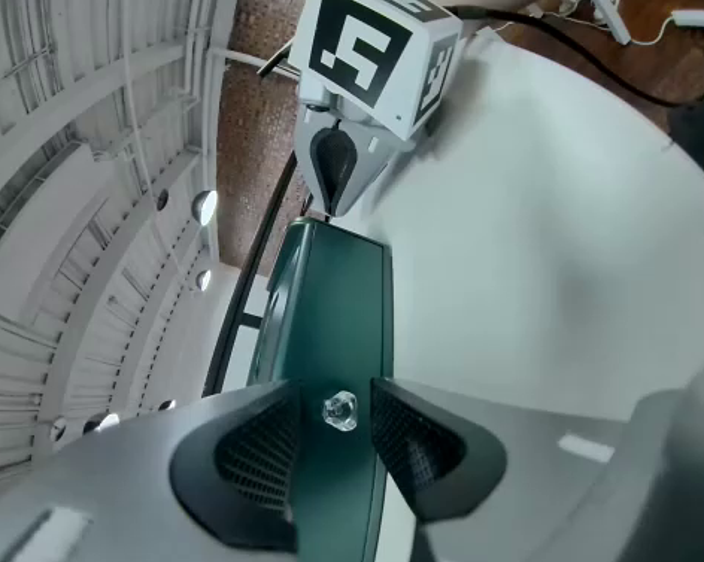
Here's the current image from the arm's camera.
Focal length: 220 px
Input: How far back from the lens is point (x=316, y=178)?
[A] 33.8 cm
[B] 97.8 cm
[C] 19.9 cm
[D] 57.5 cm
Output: C
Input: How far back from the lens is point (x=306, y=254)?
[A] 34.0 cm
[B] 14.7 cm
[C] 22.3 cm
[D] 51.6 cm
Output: B
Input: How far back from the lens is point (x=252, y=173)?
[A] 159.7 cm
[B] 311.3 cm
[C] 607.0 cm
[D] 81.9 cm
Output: B
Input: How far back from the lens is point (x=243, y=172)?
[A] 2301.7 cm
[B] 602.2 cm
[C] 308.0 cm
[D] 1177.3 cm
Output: C
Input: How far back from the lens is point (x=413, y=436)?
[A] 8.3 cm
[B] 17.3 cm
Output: A
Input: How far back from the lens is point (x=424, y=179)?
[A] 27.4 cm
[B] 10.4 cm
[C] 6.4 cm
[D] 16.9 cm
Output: D
